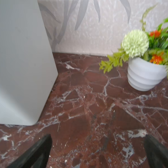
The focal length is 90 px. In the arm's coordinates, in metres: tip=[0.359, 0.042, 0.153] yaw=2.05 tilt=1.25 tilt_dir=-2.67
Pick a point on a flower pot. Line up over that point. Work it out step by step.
Flower pot: at (145, 75)
Spot straight below the gripper: (94, 162)
Error right in the image ~ 0.143 m
Error up in the image ~ 0.171 m
Image right, in the arm's axes = (cos(yaw), sin(yaw)) = (cos(2.05), sin(2.05)) = (-0.461, 0.887)
Image up, in the arm's axes = (-sin(yaw), cos(yaw)) = (-0.887, -0.461)
Move = error right * image right + error up * image up = 0.143 * (-0.461, 0.887) + 0.171 * (-0.887, -0.461) = (-0.218, 0.048) m
Goal = tip + move = (0.359, 0.042) + (-0.218, 0.048) = (0.141, 0.090) m
Length of the move = sqrt((-0.218)**2 + 0.048**2) = 0.223 m
Lined up before the move (within 0.02 m)? 0.223 >= 0.02, so no
